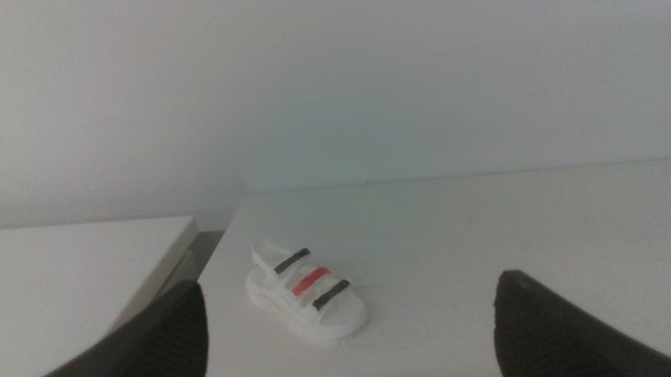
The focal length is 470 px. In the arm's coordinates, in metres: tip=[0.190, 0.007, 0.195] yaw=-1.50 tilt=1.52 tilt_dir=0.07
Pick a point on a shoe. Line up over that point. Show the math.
Shoe: pixel (306, 291)
Spot straight below the gripper: below the picture
Error right in the picture ≈ -0.044 m
Error up in the picture ≈ 0.218 m
Picture right, in the arm's axes = (cos(yaw), sin(yaw)) = (cos(-1.50), sin(-1.50)) = (0.071, -0.997)
Picture up, in the arm's axes = (-sin(yaw), cos(yaw)) = (0.997, 0.071)
Move = error right × picture right + error up × picture up = -0.044 × (0.071, -0.997) + 0.218 × (0.997, 0.071) = (0.214, 0.059) m
Goal = tip + move = (0.190, 0.007) + (0.214, 0.059) = (0.404, 0.066) m
Distance to move = √(0.214² + 0.059²) = 0.222 m
Lined up before the move (within 0.02 m)? 0.222 ≥ 0.02, so no
